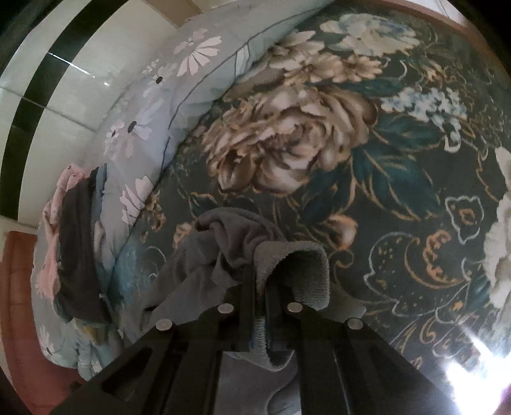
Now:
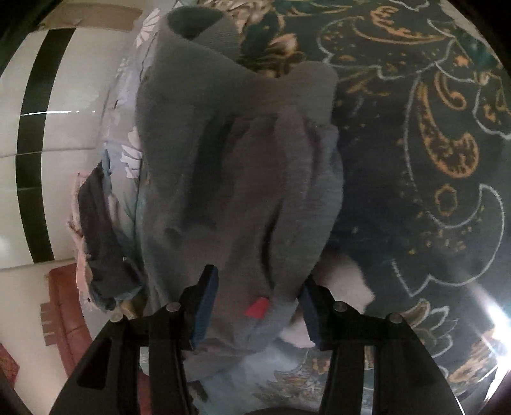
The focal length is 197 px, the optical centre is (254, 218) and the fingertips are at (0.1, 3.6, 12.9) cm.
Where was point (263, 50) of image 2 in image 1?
[321, 221]
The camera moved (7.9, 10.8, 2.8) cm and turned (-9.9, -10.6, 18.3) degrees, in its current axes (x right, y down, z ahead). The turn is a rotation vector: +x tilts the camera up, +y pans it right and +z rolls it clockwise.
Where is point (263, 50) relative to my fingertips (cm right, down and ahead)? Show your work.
Same point in image 1: (321, 221)
Lens distortion: too large to triangulate
Depth ≈ 13.6 cm
Right of the camera ≈ 0.8 cm
Down from the camera ≈ -16.1 cm
Offset = (right, down, depth) - fingertips = (0.8, -16.1, 13.6) - (0.1, 3.6, 12.9) = (0.7, -19.7, 0.7) cm
Between the fingers? no
